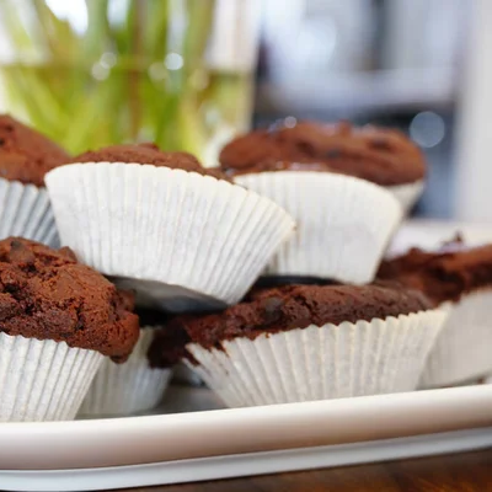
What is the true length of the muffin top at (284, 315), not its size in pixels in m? 0.073 metres
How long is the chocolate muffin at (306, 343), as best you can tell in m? 0.078 metres
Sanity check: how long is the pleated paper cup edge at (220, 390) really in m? 0.072 metres
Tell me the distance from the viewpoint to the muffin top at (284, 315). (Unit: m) 0.325 metres
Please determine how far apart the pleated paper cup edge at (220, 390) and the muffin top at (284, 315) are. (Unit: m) 0.033 metres
